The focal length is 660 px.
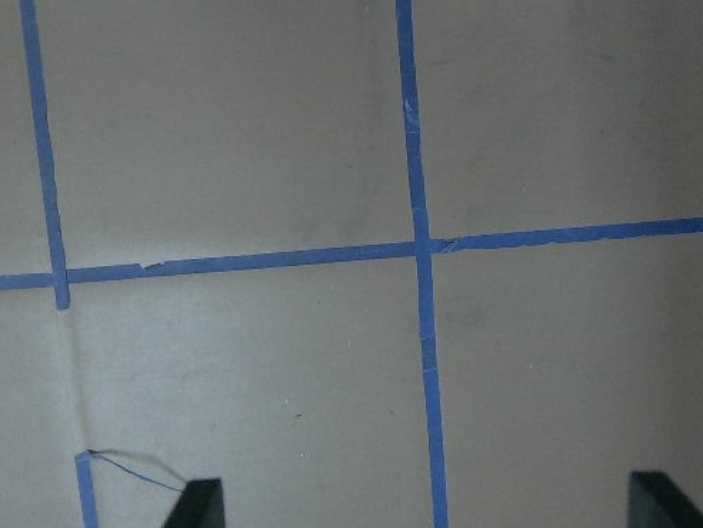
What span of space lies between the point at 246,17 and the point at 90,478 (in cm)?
33.4

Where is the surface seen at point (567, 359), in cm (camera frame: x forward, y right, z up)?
(45.2, 14.9, -6.6)

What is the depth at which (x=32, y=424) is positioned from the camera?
1.548 ft

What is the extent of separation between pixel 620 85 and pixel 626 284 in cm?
13.3

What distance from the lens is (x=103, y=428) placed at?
47.1 centimetres

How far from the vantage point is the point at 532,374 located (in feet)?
1.492

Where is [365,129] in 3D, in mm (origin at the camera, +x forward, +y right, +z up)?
(435, 9, 89)

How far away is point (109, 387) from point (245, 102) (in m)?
0.217

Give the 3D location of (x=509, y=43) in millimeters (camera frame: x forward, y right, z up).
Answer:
(424, 103, 144)

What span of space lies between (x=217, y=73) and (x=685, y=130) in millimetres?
311

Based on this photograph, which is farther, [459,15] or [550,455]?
[550,455]

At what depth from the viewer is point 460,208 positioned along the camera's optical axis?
17.33 inches

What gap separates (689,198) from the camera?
434 mm

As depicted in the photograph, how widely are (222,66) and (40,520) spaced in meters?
0.343

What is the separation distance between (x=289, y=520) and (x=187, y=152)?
26.6cm

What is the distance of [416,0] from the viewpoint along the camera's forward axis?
422 millimetres

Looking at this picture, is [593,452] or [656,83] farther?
[593,452]

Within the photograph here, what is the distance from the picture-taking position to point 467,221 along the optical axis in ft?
1.448

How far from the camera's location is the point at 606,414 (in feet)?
1.499

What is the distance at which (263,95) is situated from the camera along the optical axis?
0.434 meters

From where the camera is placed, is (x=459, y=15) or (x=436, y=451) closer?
(x=459, y=15)
